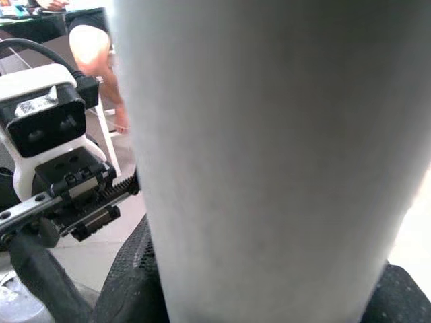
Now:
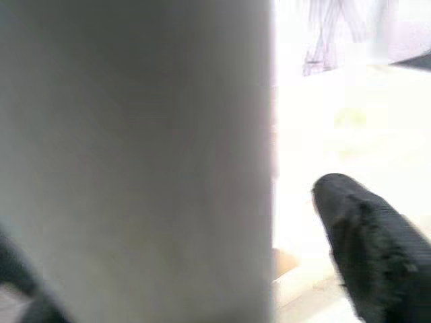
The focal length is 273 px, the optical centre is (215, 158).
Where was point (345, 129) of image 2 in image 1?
out of view
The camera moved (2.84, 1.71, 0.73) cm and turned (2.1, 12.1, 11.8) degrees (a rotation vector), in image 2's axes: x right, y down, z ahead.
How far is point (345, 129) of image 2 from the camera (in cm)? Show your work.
Match in image 1: out of view, so can't triangulate
Depth by eye ≈ 41.6 cm
